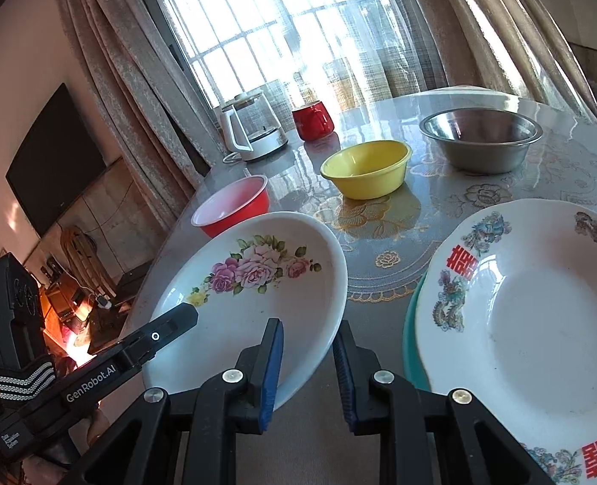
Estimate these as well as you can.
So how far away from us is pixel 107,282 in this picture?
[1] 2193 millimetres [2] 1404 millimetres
[2] 1404 millimetres
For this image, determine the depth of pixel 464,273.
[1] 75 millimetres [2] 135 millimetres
[2] 135 millimetres
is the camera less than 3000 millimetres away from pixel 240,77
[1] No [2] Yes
[2] Yes
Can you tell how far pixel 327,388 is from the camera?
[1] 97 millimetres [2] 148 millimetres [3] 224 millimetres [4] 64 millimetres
[2] 148 millimetres
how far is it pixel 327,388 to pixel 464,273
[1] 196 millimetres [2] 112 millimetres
[2] 112 millimetres
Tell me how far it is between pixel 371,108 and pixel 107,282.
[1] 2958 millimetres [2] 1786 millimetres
[2] 1786 millimetres
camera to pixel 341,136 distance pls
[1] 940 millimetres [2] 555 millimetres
[2] 555 millimetres
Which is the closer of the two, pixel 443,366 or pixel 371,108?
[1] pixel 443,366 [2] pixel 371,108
[1] pixel 443,366
